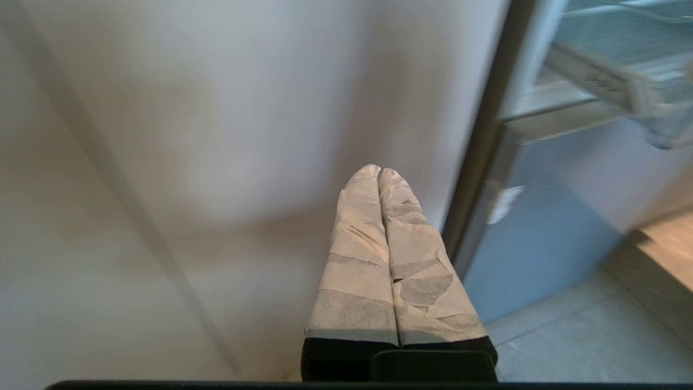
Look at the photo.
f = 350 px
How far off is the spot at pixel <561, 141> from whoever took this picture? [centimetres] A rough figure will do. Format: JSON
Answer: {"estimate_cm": 58}
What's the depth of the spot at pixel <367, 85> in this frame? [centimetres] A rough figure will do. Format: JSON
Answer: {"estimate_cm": 46}
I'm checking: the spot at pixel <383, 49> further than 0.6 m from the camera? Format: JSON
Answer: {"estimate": false}
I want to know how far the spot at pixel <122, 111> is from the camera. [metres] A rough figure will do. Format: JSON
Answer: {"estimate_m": 0.36}
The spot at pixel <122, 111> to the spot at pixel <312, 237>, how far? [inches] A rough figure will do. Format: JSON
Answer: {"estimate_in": 14}
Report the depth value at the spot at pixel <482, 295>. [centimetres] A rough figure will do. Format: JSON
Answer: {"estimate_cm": 94}
